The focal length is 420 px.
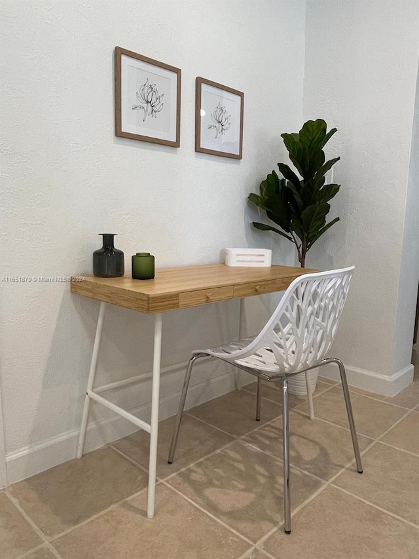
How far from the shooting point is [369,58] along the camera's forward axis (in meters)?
2.17

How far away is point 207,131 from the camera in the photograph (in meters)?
1.94

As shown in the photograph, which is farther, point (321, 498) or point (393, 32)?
point (393, 32)

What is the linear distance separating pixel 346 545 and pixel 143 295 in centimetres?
94

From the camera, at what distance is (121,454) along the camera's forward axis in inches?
65.2

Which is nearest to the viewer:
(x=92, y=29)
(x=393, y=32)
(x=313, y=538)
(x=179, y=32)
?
(x=313, y=538)

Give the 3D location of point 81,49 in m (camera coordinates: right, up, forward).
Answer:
(-0.45, 0.81, 1.47)

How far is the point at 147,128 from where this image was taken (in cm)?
170

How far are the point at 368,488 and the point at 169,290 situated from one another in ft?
3.31

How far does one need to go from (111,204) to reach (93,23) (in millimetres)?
639

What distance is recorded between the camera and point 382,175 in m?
2.18

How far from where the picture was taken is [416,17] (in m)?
2.00

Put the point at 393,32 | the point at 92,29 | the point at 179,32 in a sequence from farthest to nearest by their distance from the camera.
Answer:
the point at 393,32 → the point at 179,32 → the point at 92,29

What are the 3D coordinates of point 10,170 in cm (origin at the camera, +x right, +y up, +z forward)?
(-65, 35, 135)

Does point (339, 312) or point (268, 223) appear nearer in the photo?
point (339, 312)

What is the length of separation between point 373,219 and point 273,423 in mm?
1189

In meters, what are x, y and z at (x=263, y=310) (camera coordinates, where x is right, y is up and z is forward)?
(0.31, -0.18, 2.42)

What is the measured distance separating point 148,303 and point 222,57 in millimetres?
1386

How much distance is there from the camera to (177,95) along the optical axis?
1.78 meters

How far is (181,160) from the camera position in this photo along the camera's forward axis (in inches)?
73.0

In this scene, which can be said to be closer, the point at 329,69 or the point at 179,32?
the point at 179,32

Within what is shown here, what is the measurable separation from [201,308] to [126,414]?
2.52ft

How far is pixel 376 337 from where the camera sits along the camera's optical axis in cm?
230
